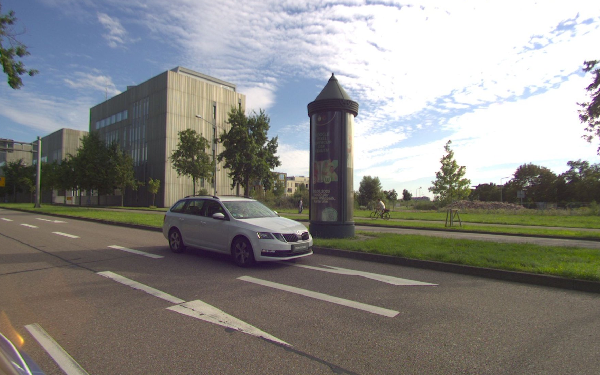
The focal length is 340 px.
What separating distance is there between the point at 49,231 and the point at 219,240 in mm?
11597

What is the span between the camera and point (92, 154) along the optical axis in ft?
185

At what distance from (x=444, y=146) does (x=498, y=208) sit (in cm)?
4930

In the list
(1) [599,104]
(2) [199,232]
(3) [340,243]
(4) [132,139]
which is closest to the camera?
(2) [199,232]

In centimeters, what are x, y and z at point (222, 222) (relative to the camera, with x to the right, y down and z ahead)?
(-173, 75, 749)

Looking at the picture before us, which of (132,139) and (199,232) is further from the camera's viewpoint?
(132,139)

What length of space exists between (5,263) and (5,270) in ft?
3.26

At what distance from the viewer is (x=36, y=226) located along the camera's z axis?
17.1 meters

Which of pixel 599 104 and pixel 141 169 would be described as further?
pixel 141 169

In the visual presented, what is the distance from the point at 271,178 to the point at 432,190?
1561 centimetres

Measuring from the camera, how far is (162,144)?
194ft

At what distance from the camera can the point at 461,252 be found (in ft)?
25.5

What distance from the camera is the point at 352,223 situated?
10.8 metres

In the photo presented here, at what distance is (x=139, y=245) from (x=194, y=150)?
1180 inches

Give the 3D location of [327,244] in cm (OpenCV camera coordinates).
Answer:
(72, 144, 882)

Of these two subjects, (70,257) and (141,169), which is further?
(141,169)

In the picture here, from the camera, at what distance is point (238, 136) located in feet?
103

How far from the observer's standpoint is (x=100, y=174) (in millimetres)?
59151

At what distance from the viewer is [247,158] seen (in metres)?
33.9

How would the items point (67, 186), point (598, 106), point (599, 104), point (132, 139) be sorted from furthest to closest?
point (67, 186) → point (132, 139) → point (598, 106) → point (599, 104)

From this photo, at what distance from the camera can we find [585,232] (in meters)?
19.4

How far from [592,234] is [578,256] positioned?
15.1 meters

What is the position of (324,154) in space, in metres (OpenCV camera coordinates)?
(0.78, -1.03, 10.80)
